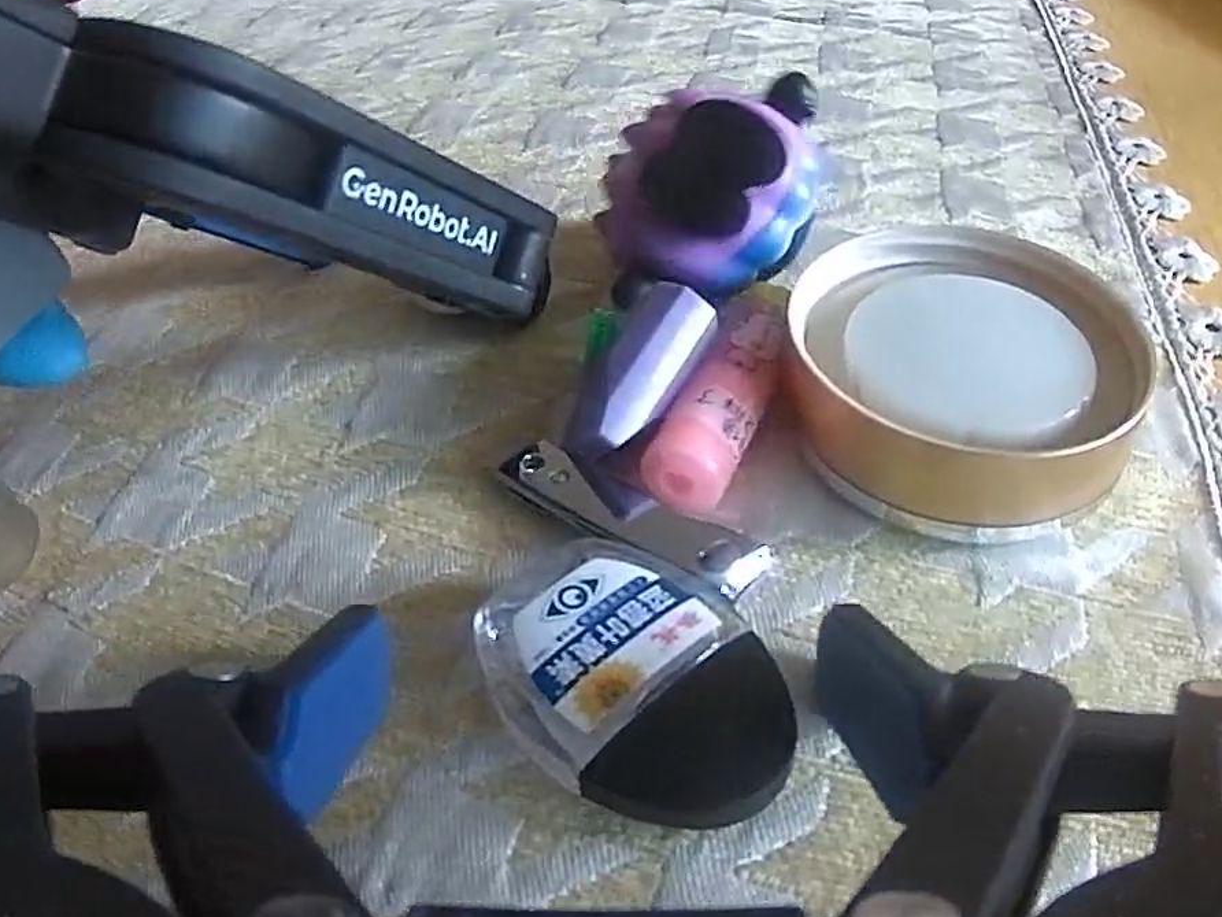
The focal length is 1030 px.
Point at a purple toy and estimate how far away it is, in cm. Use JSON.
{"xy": [717, 180], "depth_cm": 20.4}
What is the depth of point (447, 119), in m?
0.329
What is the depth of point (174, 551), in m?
0.186
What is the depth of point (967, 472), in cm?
16.7
